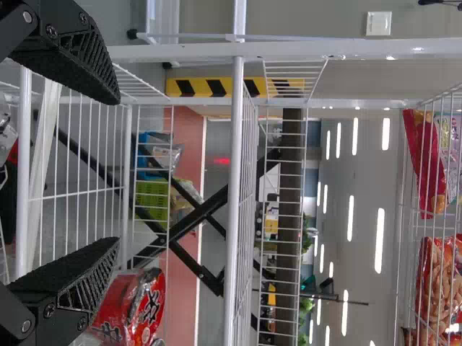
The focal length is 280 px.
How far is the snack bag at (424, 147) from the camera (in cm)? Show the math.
Actual size ≈ 16.0 cm
Edges: (418, 111), (436, 213)
Size in pixels = √((436 - 418)² + (213 - 111)²) = 104 px
Depth = focal length · actual size / size in pixels = 280 · 16.0 / 104 = 43.1 cm
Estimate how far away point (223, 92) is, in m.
1.587
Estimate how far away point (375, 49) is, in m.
0.280
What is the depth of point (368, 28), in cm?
144.6
